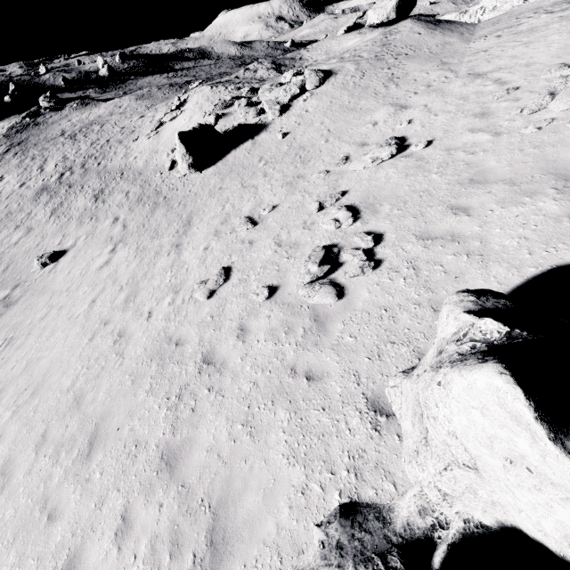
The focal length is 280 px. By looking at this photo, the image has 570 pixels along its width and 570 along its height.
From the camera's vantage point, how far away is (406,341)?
516 centimetres

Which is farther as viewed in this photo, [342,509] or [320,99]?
[320,99]

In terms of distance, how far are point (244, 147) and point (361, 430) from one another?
55.0ft

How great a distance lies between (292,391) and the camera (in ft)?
17.9

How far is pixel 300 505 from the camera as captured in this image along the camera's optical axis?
4160 mm

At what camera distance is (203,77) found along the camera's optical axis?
4731 centimetres

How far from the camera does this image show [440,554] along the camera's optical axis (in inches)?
121

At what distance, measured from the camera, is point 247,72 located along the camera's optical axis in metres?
28.1

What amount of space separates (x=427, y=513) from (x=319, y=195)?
359 inches

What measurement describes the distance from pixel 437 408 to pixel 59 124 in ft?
185

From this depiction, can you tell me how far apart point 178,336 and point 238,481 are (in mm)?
4476

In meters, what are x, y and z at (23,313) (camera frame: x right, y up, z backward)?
(-12.36, -1.37, -13.48)

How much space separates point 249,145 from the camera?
17000 millimetres

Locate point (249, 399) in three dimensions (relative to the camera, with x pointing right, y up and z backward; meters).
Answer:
(-0.71, -2.31, -5.76)

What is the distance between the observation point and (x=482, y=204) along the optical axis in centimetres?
663

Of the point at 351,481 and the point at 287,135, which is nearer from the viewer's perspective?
the point at 351,481

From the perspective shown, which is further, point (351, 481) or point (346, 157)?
point (346, 157)

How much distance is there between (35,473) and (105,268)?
906cm

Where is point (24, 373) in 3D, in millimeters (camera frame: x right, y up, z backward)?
(-9241, -3143, -10109)

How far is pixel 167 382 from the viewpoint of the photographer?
7090 millimetres

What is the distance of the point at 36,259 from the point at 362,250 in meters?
18.5

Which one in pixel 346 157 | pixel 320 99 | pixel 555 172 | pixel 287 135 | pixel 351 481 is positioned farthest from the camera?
pixel 320 99

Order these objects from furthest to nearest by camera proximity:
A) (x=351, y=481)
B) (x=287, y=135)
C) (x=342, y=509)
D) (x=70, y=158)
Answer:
(x=70, y=158)
(x=287, y=135)
(x=351, y=481)
(x=342, y=509)
